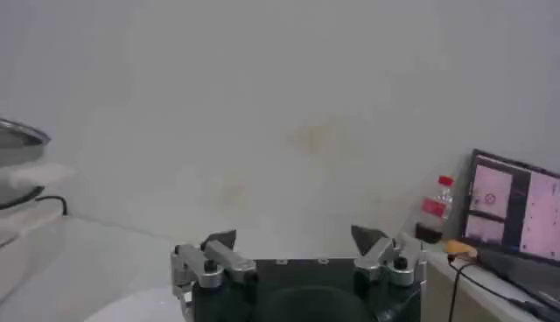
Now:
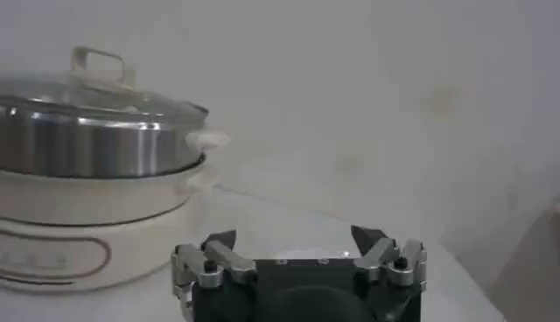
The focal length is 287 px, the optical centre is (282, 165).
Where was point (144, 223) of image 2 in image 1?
out of view
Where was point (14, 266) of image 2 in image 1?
out of view
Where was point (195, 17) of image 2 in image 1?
[65, 32]
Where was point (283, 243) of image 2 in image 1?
[143, 282]
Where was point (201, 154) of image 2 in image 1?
[35, 188]
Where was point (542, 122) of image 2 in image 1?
[391, 163]
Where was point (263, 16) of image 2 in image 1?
[143, 43]
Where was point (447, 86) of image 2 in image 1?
[317, 127]
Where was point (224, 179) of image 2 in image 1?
[94, 209]
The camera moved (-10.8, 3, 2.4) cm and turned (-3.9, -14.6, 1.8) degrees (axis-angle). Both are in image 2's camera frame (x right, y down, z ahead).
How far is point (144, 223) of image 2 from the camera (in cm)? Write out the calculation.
Same point in image 1: out of view, so can't triangulate
Depth ≈ 35.0 cm
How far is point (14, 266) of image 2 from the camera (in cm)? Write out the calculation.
Same point in image 1: out of view, so can't triangulate
Depth ≈ 30.6 cm
